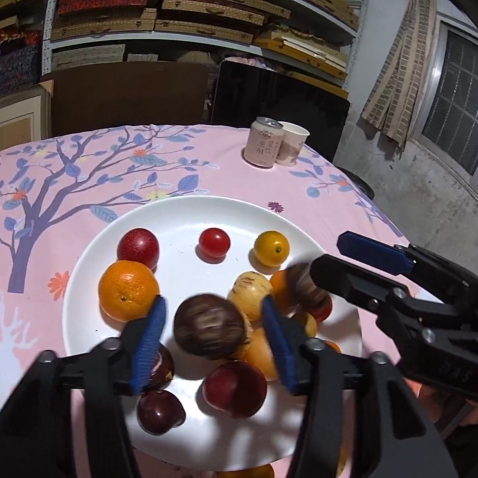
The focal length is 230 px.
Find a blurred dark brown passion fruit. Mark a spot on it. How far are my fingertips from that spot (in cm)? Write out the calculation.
Where the fingertips would meet: pixel (212, 304), depth ≈ 13.1 cm
Blurred dark brown passion fruit: pixel (211, 326), depth ≈ 11.9 cm
Forward = object depth − fingertip depth = 11.9 − 13.1 = -1.2 cm
Right of the fingertips ≈ -0.1 cm
Down from the fingertips ≈ 1.0 cm
Straight-line distance = √(forward² + right² + down²) = √((-1.2)² + (-0.1)² + 1.0²) = 1.6 cm
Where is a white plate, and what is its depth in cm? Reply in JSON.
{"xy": [179, 211], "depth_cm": 24.2}
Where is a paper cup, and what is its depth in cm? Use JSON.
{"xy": [292, 143], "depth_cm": 40.9}
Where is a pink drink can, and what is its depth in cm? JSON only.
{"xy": [263, 143], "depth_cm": 38.4}
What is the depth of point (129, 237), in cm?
18.0
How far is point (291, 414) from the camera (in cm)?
13.4
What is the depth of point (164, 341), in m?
0.166
